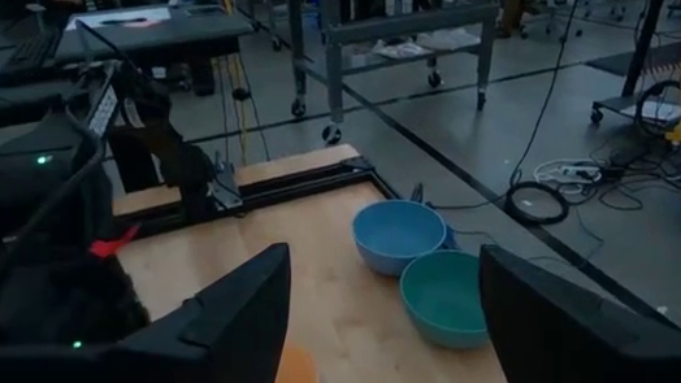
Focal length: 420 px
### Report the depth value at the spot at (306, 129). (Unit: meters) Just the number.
2.883

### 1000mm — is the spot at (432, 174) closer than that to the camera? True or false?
False

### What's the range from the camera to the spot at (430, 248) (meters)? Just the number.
0.698

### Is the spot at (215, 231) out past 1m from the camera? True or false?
False

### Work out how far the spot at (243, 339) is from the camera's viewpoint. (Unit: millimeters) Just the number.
72

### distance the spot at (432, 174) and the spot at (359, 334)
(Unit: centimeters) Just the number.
190.2

